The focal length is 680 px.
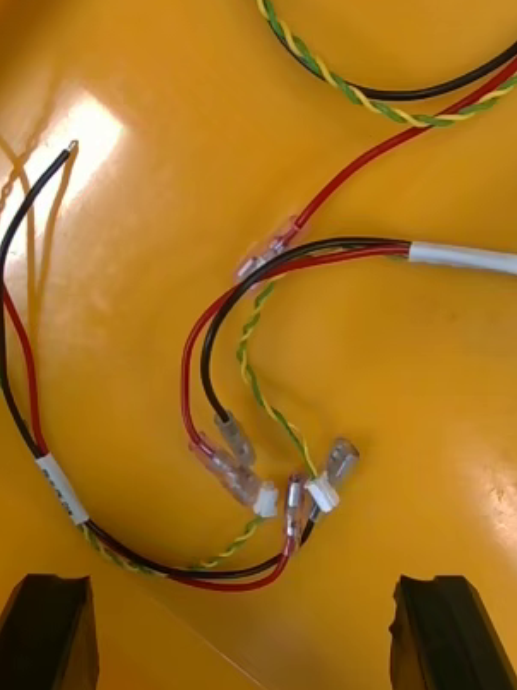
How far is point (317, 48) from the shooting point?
0.433ft

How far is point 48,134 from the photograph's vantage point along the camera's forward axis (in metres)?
0.150

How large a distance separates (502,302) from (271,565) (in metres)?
0.099

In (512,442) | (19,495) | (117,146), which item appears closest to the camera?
(117,146)

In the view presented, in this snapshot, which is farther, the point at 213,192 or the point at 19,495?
the point at 19,495

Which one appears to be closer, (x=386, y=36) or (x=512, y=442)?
(x=386, y=36)

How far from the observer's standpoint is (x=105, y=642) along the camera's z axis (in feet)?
0.649

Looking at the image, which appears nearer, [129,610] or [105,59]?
[105,59]

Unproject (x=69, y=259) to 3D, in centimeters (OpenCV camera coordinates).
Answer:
(-4.7, -2.1, 16.4)

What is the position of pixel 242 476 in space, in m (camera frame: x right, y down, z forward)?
(-0.004, 0.034, 0.183)

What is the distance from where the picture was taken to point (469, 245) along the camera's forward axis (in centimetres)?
14.7

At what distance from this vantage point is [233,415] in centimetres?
17.5

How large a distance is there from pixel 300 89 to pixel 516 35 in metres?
0.043

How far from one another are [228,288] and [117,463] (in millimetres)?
64

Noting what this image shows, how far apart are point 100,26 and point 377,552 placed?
15.1cm

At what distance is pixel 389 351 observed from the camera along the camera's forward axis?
0.162 m

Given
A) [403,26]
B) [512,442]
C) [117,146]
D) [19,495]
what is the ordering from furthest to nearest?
[19,495] → [512,442] → [117,146] → [403,26]

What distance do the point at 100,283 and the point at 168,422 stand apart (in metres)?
0.042

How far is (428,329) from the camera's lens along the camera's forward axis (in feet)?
0.517

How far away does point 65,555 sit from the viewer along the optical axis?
0.669 feet

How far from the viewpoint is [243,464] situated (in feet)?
0.595

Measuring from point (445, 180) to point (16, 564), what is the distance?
0.152 metres

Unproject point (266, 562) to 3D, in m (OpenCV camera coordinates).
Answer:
(0.002, 0.061, 0.198)
